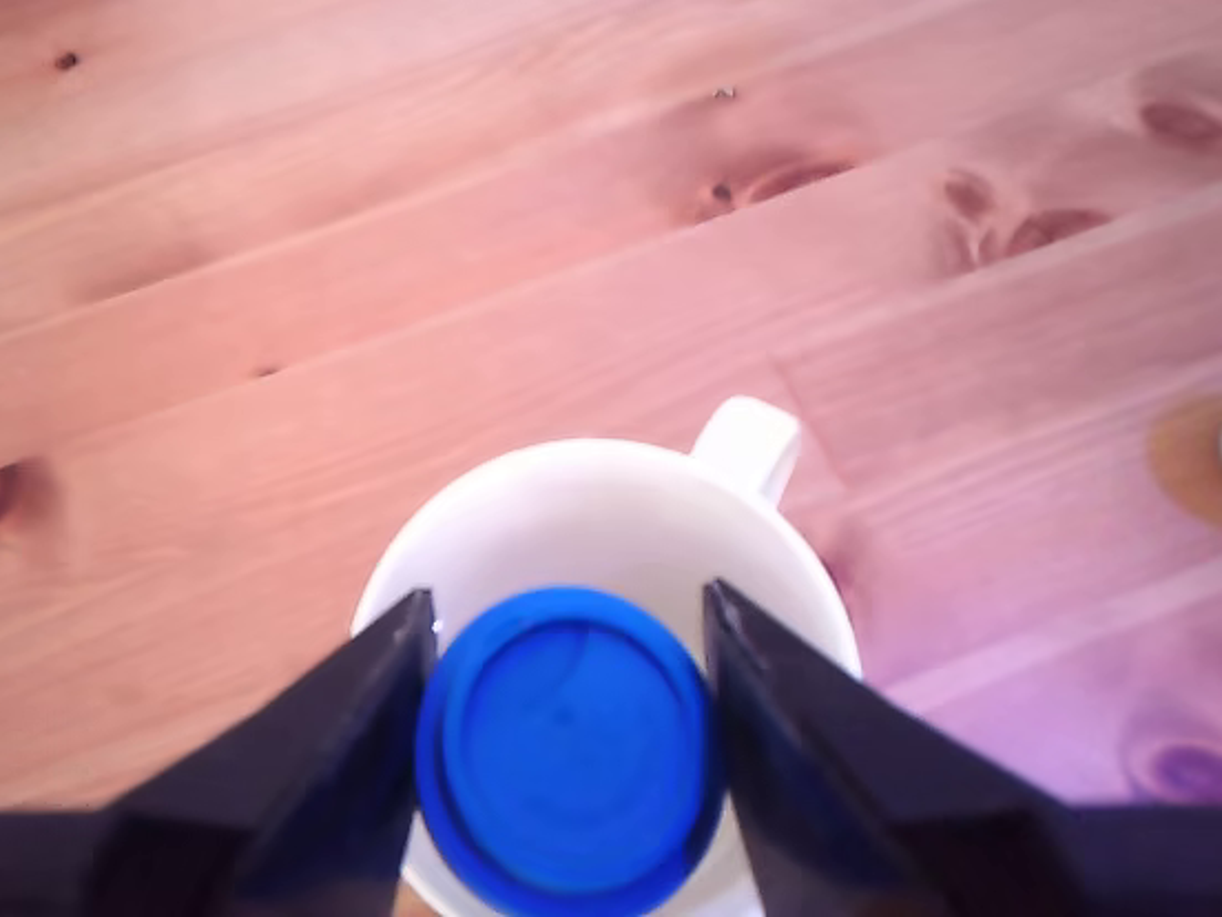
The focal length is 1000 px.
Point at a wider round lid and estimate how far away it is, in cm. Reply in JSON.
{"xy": [570, 782], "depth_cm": 10.8}
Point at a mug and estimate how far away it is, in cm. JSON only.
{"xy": [629, 519], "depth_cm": 18.4}
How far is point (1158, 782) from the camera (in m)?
0.21
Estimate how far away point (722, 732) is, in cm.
11.3
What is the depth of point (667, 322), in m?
0.28
